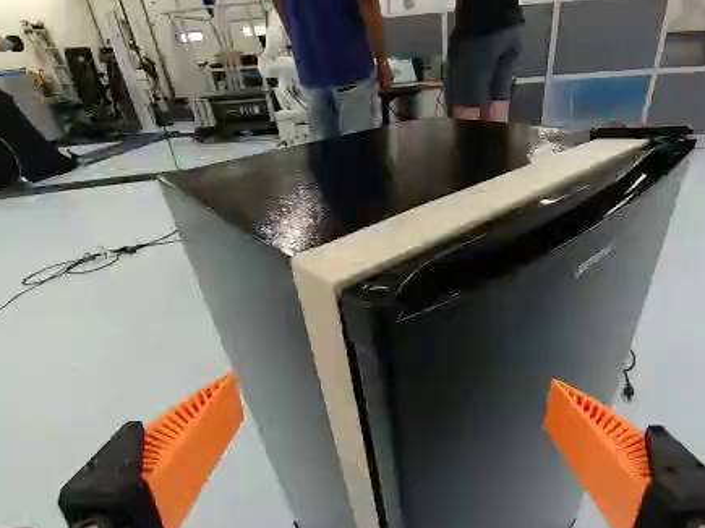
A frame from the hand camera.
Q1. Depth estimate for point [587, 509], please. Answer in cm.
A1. The camera is 76.0 cm from point [587, 509].

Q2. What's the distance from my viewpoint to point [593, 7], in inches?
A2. Roughly 116.8 in.

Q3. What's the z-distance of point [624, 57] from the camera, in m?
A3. 3.060 m.

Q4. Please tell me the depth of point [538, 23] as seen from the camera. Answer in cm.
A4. Close to 308.2 cm.

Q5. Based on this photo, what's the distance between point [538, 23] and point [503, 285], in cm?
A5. ~368.1 cm

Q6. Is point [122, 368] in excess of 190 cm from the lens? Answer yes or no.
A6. No

